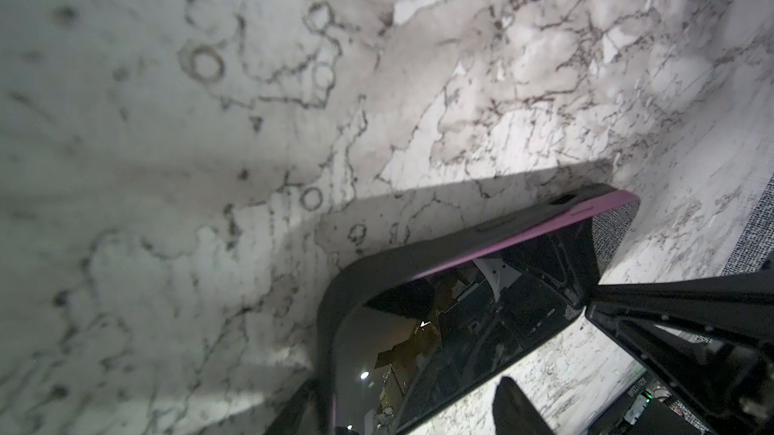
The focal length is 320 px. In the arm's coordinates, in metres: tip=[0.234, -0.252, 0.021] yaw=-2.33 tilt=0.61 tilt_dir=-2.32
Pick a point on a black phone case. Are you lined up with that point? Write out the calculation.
Black phone case: pixel (330, 316)
Spot straight below the gripper: (390, 383)
Gap right in the image ≈ -0.014 m
Gap up in the image ≈ 0.029 m
Image right, in the arm's axes = (cos(yaw), sin(yaw)) = (cos(-2.33), sin(-2.33)) = (-0.688, -0.725)
Image up, in the arm's axes = (-sin(yaw), cos(yaw)) = (0.725, -0.688)
Move = gap right × image right + gap up × image up = -0.014 × (-0.688, -0.725) + 0.029 × (0.725, -0.688) = (0.031, -0.010) m
Target = tip + move = (0.234, -0.252) + (0.031, -0.010) = (0.265, -0.262) m
Length of the move = √(0.031² + (-0.010)²) = 0.033 m
Lined up (within 0.02 m)? 0.033 ≥ 0.02, so no
